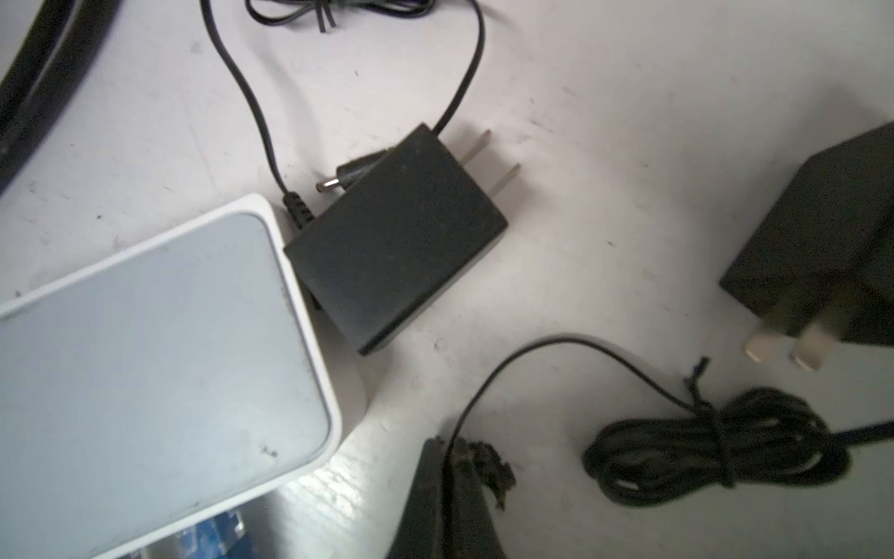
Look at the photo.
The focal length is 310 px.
Prompt: How broad is the adapter at <414, 222> (millimeters)? Roughly is fine.
Response: 34

Prompt: how long the adapter at <414, 222> is (millimeters)? Roughly is fine.
Response: 48

